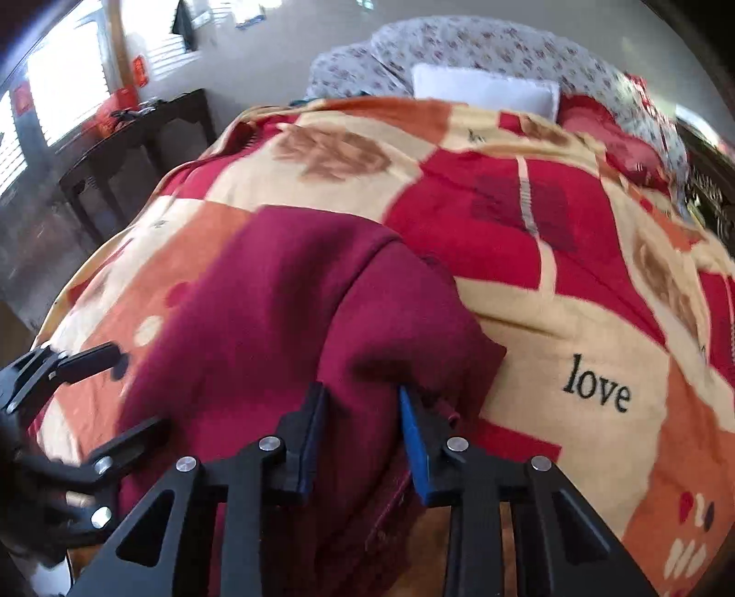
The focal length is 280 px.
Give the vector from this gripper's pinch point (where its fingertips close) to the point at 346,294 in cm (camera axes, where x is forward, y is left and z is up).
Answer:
(0.7, 0.9, 4.7)

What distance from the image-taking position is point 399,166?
0.984ft

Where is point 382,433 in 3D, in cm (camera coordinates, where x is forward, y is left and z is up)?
(9.8, -0.7, -4.3)

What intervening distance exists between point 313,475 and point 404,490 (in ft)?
0.127

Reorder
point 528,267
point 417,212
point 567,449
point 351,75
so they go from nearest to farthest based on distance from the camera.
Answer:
point 567,449
point 528,267
point 417,212
point 351,75

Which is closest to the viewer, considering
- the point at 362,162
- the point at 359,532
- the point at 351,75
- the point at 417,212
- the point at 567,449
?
the point at 359,532

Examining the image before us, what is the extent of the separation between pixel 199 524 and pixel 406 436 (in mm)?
74

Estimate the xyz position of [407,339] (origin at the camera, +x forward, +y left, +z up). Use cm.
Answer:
(11.2, -1.8, -0.9)

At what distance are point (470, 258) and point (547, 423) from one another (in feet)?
0.406

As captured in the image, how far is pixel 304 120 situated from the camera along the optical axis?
40.1 centimetres

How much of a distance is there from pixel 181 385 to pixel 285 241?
3.93 inches

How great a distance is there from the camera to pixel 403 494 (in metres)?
0.090

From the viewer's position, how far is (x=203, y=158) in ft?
1.482

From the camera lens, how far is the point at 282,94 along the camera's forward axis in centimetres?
106.1

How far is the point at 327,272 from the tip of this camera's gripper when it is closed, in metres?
0.064

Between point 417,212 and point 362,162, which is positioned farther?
point 362,162

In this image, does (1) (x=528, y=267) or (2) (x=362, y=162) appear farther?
(2) (x=362, y=162)

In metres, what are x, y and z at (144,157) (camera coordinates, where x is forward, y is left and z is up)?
(1.520, 1.793, 1.307)

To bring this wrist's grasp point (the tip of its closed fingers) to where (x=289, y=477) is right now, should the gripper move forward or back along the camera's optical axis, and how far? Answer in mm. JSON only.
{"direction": "back", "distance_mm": 63}

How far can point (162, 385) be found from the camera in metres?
0.126

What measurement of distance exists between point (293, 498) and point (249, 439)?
6.4cm

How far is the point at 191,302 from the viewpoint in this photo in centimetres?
14.7

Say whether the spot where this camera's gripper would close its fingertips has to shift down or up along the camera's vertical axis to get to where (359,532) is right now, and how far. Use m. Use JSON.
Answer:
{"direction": "down", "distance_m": 0.046}

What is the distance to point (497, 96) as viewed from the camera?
47.6 centimetres

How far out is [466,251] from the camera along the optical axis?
194 millimetres

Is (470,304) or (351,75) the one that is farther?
(351,75)

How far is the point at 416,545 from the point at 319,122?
1.673 ft
